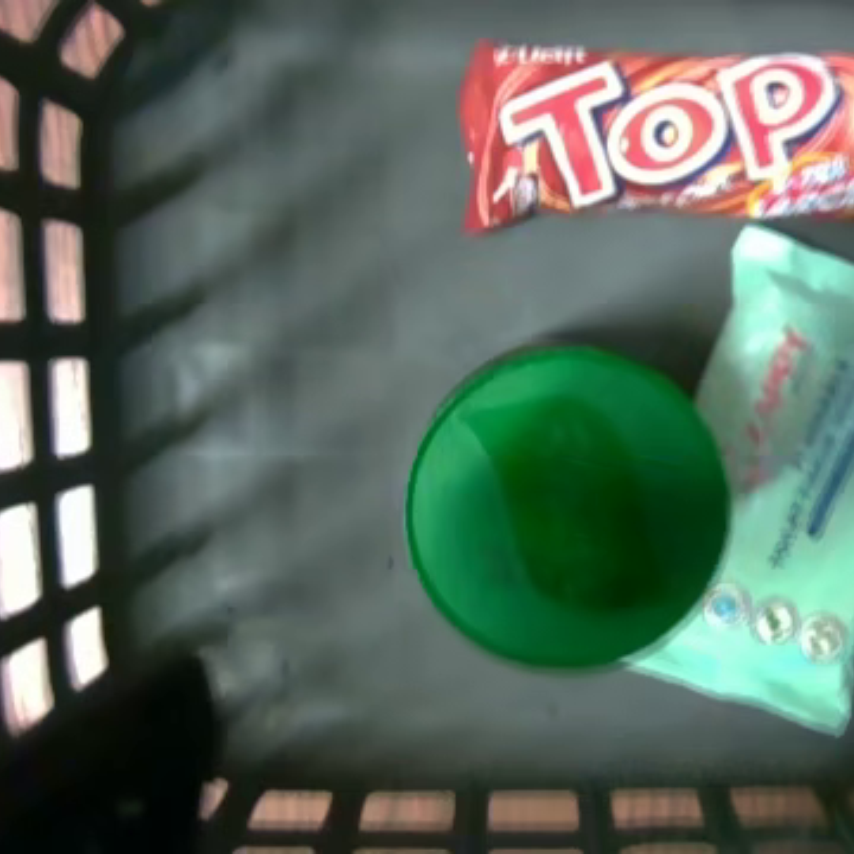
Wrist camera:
**If the photo were read like a map with north at the top, which of the red pack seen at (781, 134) or the green cap seen at (565, 501) would be further north?**
The red pack

**If a robot wrongly reported which side of the green cap seen at (565, 501) the red pack is on, what did it report, left or right?**
Left

**Turning the image 90 degrees counterclockwise, in which half would the red pack land, top or bottom?**
Top

**Scanning the photo from top to bottom, do you reach the green cap seen at (565, 501) after the red pack?**
Yes

